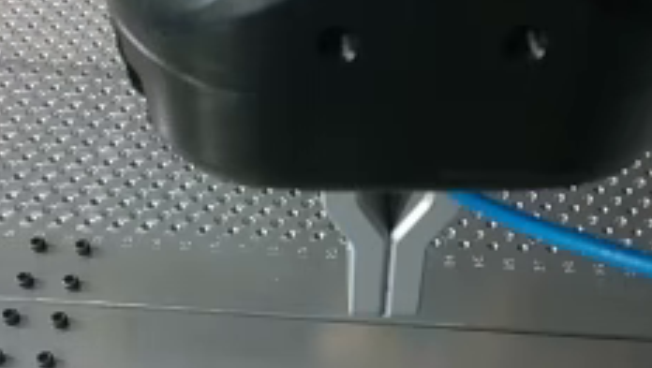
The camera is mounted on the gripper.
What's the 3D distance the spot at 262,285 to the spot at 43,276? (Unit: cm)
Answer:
about 14.3 centimetres
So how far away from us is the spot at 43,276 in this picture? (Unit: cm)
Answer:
about 55.5 centimetres
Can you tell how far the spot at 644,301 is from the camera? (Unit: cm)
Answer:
about 55.3 centimetres
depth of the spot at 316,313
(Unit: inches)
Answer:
about 21.3 inches
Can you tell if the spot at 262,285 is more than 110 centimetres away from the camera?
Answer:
no
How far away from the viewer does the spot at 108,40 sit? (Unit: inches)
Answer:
about 29.1 inches
